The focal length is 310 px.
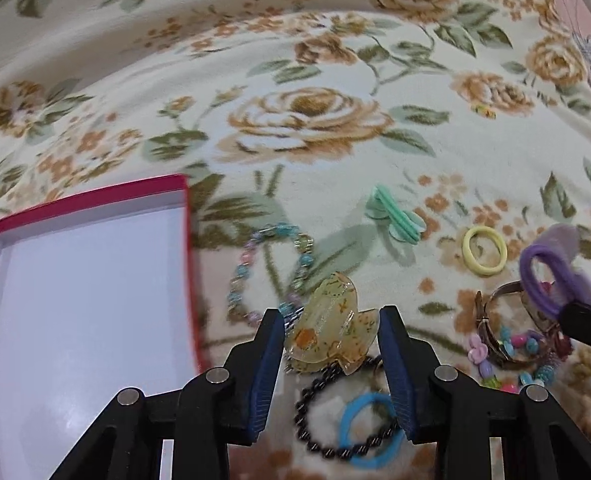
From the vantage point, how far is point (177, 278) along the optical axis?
18.8 centimetres

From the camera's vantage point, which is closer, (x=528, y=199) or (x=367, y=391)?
(x=367, y=391)

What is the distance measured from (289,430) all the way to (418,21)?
0.622 meters

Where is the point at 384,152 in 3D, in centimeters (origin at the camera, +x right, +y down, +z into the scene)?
(7.4, -7.4, 24.6)

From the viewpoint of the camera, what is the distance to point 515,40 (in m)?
0.396

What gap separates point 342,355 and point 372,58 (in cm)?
37.6

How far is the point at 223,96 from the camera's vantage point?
294mm

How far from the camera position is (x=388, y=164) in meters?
0.238

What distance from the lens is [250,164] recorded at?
0.243 m

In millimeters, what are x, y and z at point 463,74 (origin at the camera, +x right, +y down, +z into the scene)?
(236, -241, 351)

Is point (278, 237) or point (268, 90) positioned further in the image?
point (268, 90)

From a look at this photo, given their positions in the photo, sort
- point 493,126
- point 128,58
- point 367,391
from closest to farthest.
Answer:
point 367,391 < point 493,126 < point 128,58

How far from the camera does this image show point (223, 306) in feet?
0.597

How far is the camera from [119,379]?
149mm

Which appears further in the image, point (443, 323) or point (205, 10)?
point (205, 10)

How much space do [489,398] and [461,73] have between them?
0.446m

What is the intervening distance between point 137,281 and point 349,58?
1.153 ft

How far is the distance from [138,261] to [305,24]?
404mm

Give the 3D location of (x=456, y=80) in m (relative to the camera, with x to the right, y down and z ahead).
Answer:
(0.211, -0.217, 0.336)

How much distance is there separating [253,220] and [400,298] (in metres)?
0.112

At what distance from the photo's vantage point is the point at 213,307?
18.1 centimetres

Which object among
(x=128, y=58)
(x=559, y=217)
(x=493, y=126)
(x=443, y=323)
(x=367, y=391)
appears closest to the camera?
(x=367, y=391)

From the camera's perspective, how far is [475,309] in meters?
0.170
